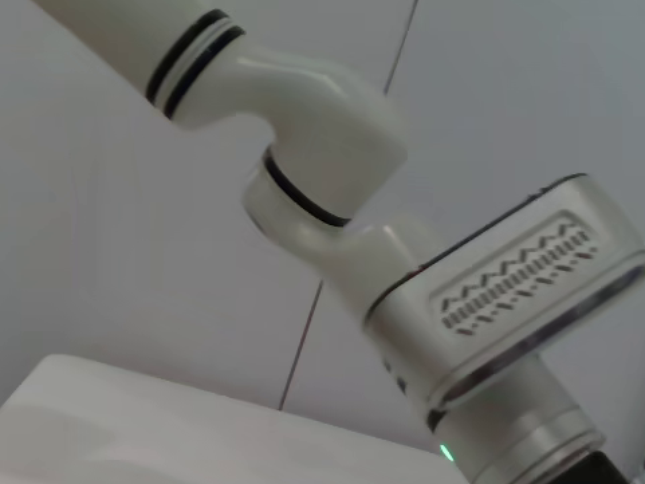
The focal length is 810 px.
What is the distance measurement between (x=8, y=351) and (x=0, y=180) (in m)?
0.153

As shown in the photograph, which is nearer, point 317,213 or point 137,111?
point 317,213

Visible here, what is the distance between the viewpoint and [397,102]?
2.414 feet

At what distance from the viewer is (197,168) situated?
72.5 centimetres

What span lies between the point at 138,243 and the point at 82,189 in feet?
0.218

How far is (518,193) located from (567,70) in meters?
0.119

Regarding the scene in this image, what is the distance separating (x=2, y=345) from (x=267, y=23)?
1.210 feet

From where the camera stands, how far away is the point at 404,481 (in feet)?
2.221

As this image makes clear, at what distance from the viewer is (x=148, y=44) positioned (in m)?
0.339

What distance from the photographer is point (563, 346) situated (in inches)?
31.36

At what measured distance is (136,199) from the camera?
0.723 metres

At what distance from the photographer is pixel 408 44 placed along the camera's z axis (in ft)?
2.388

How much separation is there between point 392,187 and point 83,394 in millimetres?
324

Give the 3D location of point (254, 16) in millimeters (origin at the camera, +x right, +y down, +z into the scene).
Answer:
(-59, -193, 708)

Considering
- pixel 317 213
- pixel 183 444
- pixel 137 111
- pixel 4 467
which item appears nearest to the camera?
pixel 317 213

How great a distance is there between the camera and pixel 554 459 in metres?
0.323

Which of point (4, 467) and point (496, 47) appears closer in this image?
point (4, 467)

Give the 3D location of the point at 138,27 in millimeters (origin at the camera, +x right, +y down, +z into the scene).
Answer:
(-75, -87, 337)

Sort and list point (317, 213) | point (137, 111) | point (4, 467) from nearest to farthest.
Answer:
point (317, 213) → point (4, 467) → point (137, 111)

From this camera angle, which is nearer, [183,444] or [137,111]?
[183,444]

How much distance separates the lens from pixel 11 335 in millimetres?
730

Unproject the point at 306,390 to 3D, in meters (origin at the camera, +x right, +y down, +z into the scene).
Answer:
(-0.015, 0.143, 0.774)

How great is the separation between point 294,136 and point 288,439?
39.7 centimetres
